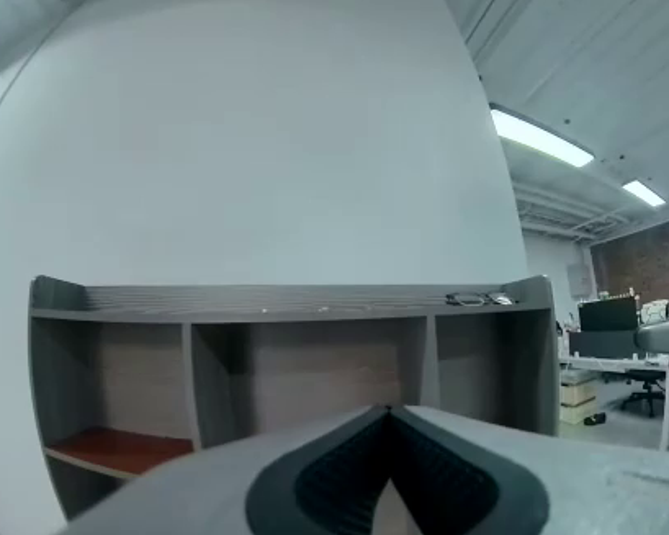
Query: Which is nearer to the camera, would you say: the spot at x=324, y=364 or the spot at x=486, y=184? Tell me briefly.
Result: The spot at x=324, y=364 is closest.
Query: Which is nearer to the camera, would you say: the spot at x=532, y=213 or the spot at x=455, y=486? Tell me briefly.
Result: The spot at x=455, y=486 is closest.
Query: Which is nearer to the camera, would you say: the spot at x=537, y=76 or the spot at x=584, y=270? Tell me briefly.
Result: The spot at x=537, y=76 is closest.
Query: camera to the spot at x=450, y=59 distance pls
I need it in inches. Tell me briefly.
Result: It's about 24.8 inches away.
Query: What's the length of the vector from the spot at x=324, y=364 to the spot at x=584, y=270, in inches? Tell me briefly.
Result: My estimate is 221.0 inches.
